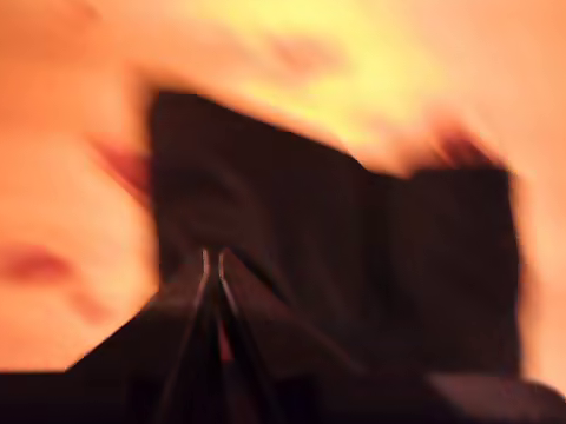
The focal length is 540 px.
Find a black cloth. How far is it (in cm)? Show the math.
Pixel: (400, 267)
Edge pixels: (152, 200), (518, 288)
Span in pixels = √((518 − 152)² + (288 − 200)²) = 376 px
Real span ≈ 20.3 cm
Distance = focal length × real span / span in pixels = 540 × 20.3 / 376 = 29.2 cm
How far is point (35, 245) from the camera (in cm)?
31.3
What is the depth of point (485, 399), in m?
0.054
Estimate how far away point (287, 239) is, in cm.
30.3
